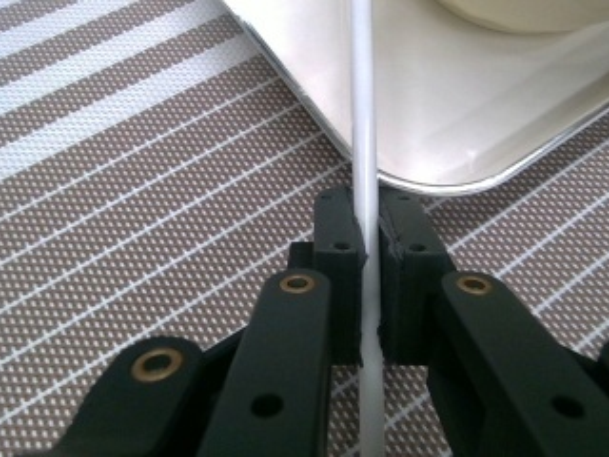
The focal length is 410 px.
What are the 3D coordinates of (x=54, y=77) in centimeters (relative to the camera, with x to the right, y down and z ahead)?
(-8.1, -4.9, 13.9)

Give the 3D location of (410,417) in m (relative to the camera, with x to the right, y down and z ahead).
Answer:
(0.024, 0.043, 0.092)

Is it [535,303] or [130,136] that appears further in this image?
[130,136]

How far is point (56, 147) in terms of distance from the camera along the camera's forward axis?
0.424 feet

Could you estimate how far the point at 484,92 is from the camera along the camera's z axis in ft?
0.409

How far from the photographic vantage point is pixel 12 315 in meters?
0.111

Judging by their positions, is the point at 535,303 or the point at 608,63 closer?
the point at 535,303

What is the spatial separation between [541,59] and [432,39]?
0.036 metres

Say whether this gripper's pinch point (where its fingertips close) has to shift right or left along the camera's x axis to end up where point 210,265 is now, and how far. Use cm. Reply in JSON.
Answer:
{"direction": "left", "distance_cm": 4.3}

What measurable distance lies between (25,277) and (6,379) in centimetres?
2.6

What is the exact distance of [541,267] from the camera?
0.107m

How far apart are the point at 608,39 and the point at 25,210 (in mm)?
189

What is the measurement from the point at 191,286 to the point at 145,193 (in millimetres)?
32

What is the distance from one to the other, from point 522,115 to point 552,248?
1.65 inches

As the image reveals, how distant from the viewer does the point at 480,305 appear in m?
0.066

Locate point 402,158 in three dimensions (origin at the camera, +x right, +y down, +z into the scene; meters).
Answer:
(0.029, -0.020, 0.119)

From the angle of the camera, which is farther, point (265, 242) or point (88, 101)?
point (88, 101)

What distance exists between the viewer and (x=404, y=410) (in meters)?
0.092

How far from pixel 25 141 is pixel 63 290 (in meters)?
0.051

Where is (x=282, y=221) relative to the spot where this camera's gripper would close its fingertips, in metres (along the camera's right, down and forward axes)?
(-0.024, -0.004, 0.006)

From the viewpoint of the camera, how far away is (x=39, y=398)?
10.4cm

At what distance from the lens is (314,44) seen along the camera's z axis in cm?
13.6

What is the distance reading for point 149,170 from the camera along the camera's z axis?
0.125 meters

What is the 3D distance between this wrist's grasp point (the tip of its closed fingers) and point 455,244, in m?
0.023

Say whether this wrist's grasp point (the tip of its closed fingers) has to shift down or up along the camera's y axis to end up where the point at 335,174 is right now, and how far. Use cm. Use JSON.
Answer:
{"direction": "up", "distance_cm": 1.8}
